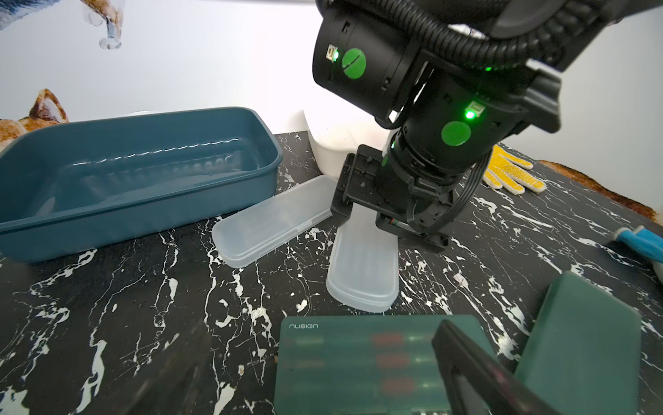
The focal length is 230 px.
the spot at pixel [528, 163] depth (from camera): 52 centimeters
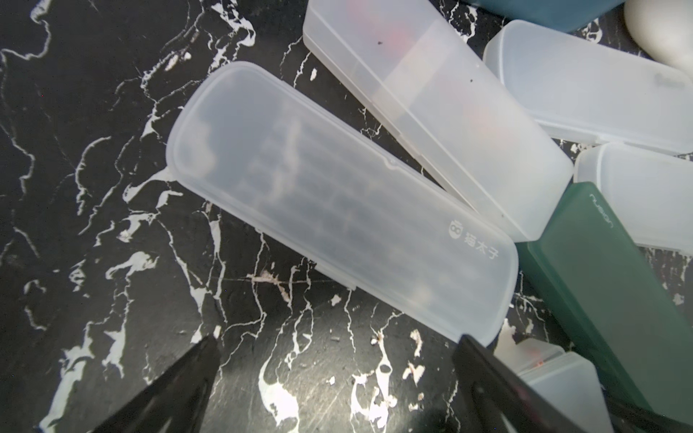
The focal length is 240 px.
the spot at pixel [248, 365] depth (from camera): 13 centimeters
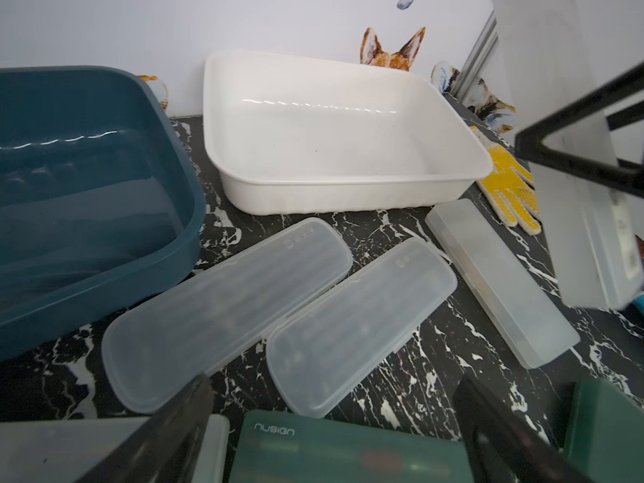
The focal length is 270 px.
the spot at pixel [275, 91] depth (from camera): 40 centimeters
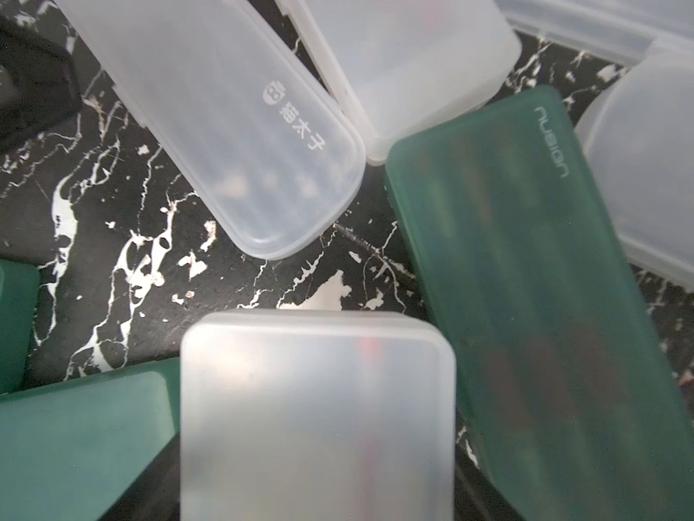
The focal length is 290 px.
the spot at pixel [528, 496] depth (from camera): 7 centimeters
